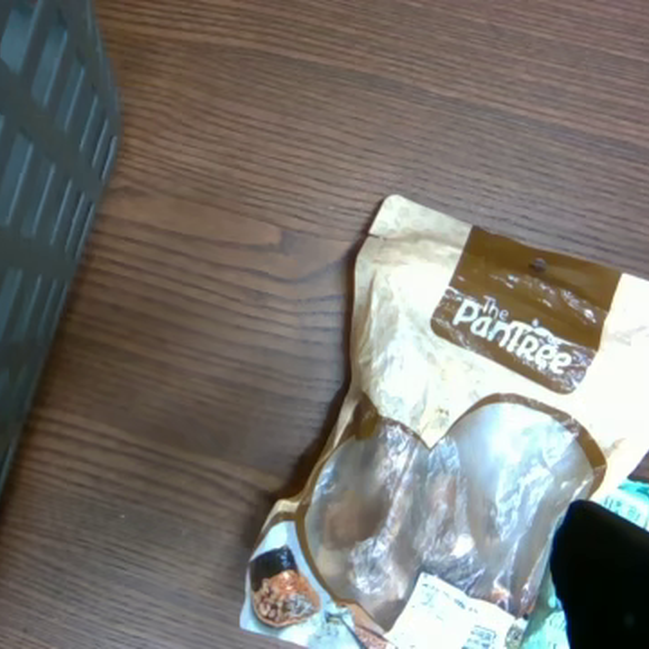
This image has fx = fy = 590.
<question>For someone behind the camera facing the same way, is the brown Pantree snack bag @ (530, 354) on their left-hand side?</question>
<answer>no</answer>
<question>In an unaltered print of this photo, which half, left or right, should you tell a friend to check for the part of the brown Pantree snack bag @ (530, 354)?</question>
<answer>right</answer>
